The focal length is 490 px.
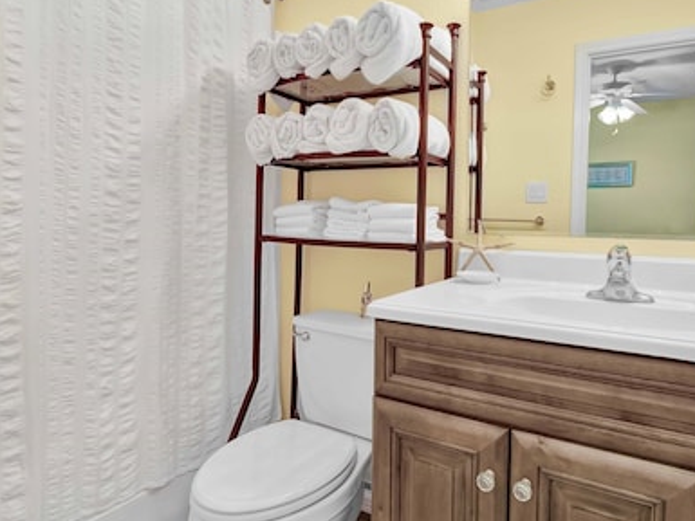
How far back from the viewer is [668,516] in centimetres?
75

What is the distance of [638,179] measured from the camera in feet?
4.10

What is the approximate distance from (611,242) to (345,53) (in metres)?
0.90

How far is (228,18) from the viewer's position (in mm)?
1669

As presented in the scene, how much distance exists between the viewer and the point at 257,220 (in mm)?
1699

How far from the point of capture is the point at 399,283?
1.66 m

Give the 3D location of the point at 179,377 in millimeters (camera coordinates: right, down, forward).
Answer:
(-538, 371, 1639)

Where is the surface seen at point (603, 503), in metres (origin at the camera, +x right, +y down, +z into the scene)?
(0.42, 0.39, 0.80)

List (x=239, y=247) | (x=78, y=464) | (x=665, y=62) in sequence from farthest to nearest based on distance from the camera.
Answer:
(x=239, y=247) > (x=78, y=464) > (x=665, y=62)

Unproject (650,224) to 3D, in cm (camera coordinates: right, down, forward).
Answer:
(80, -10, 124)

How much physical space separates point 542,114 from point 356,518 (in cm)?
137

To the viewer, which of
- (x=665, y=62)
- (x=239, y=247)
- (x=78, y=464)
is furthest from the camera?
(x=239, y=247)

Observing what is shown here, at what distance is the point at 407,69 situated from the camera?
4.74 feet

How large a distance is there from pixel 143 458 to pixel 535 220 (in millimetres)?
1387

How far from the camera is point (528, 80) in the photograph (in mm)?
1380

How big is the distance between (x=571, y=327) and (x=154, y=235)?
1.21m

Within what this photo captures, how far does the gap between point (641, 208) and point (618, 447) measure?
0.73 metres

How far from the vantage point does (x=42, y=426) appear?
132 cm

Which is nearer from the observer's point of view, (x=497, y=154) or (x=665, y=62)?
(x=665, y=62)

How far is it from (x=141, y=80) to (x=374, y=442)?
1204mm

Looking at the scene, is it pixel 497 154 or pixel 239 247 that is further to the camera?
pixel 239 247

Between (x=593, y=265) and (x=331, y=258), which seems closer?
(x=593, y=265)

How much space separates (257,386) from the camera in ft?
6.11
